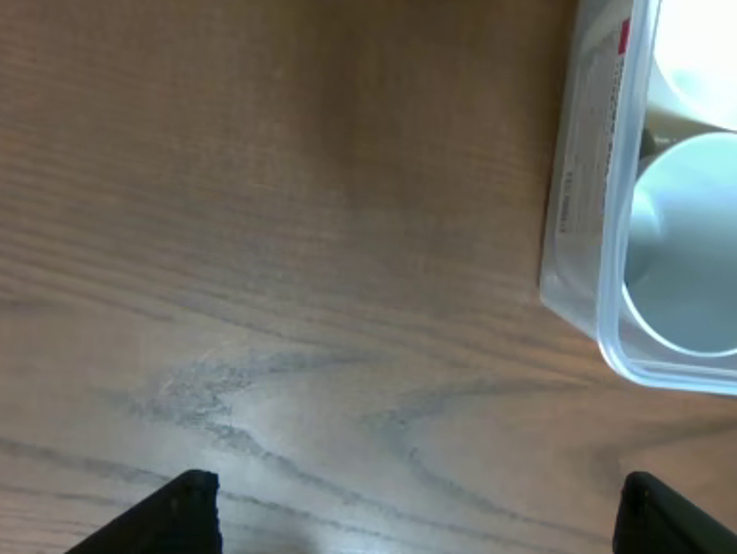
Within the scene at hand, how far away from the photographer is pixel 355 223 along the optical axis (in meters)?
0.285

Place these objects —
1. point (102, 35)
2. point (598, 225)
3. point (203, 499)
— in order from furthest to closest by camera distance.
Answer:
point (102, 35), point (598, 225), point (203, 499)

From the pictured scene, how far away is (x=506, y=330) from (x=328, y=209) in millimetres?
102

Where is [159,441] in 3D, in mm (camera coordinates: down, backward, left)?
(75, -288, 95)

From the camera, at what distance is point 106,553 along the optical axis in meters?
0.069

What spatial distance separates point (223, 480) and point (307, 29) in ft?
0.680

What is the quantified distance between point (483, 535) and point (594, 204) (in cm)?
18.0

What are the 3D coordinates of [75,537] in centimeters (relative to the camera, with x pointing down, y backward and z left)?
(11.9, -29.0, 13.3)

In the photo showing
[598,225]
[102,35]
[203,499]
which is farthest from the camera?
[102,35]

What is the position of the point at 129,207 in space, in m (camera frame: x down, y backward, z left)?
(-0.030, -0.277, 0.104)

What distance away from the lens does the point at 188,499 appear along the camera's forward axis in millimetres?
87

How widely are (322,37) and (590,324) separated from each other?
16.8cm

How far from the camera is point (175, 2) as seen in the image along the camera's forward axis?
0.888 ft

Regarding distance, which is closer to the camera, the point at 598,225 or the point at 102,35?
the point at 598,225

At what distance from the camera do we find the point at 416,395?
29.5cm

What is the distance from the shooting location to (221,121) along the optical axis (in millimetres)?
277

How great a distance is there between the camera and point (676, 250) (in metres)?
0.275

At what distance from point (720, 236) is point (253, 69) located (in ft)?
0.690

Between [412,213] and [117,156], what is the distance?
13.1 centimetres

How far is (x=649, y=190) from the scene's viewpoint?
0.278m

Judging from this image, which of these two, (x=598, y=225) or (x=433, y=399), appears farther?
(x=433, y=399)

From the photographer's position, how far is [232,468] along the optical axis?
0.958ft

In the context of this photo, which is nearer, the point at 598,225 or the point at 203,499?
the point at 203,499
